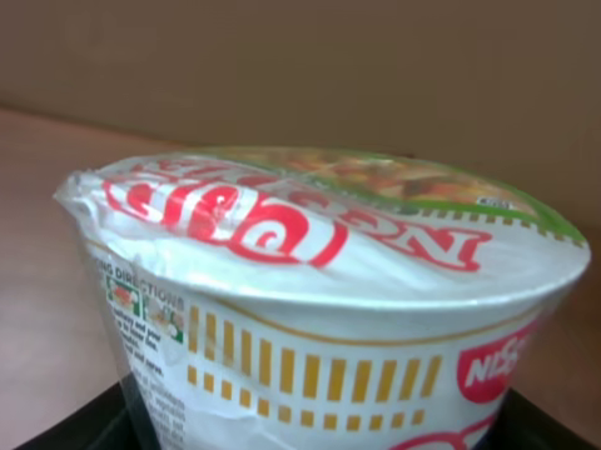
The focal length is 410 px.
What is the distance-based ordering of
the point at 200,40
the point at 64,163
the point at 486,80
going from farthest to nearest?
the point at 64,163
the point at 200,40
the point at 486,80

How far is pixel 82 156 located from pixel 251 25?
0.823 ft

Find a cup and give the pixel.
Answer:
[317,288]

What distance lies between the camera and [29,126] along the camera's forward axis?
0.475 metres

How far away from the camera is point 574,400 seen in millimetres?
348

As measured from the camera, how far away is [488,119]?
1.199ft

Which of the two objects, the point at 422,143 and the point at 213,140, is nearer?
the point at 422,143

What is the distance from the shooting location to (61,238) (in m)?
0.405

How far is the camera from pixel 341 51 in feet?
1.119

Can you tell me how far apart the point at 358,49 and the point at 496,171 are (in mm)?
204

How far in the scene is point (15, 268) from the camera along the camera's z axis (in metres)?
0.388

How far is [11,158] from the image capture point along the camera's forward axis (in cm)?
45.1

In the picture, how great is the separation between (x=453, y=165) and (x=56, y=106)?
468 mm

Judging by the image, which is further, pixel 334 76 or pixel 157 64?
pixel 157 64

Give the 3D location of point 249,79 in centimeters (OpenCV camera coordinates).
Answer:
(-4.8, -14.0, 39.1)

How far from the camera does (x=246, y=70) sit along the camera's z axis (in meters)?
0.383

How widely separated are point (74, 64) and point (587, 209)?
22.80 inches

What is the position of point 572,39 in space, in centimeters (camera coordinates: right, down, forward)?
(19.8, -13.5, 28.6)
